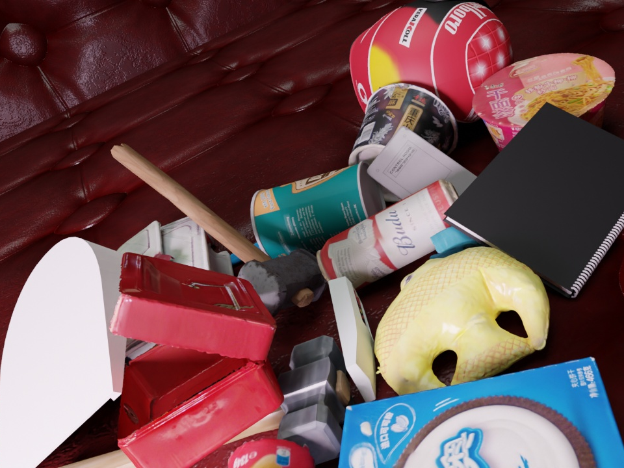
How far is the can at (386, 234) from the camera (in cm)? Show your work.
Edges: (320, 269), (457, 195)
Real size ≈ 17.3 cm
Size in pixels = √((457 - 320)² + (269 - 195)²) = 156 px
Focal length ≈ 600 px
Depth = focal length × real size / size in pixels = 600 × 17.3 / 156 = 66.5 cm
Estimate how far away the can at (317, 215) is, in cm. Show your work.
Edges: (253, 231), (383, 195)
Real size ≈ 17.0 cm
Size in pixels = √((383 - 253)² + (231 - 195)²) = 135 px
Depth = focal length × real size / size in pixels = 600 × 17.0 / 135 = 75.6 cm
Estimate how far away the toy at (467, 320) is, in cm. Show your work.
Edges: (377, 325), (549, 325)
Real size ≈ 15.8 cm
Size in pixels = 549 - 377 = 172 px
Depth = focal length × real size / size in pixels = 600 × 15.8 / 172 = 55.1 cm
